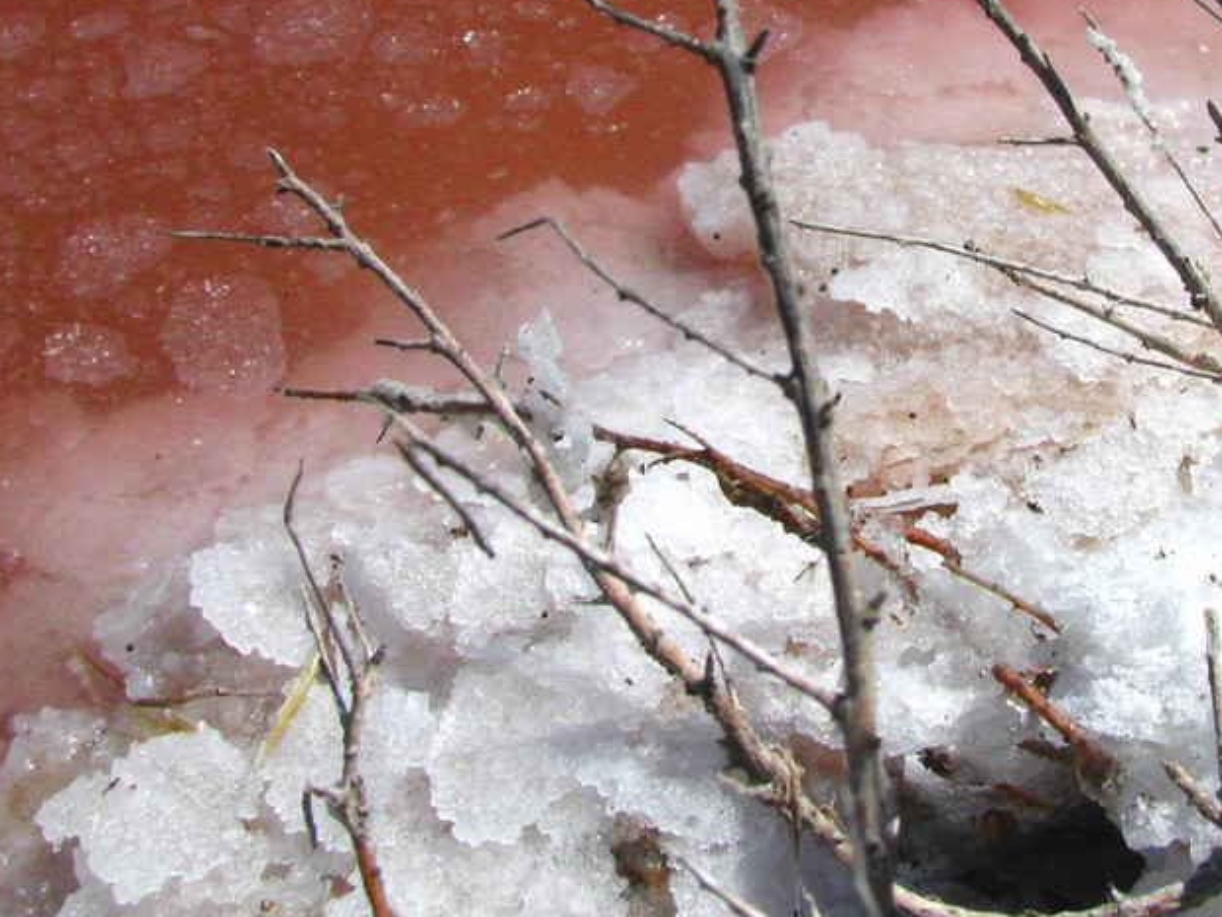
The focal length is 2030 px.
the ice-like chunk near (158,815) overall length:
2.0 inches
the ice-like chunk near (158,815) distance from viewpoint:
19.7 inches
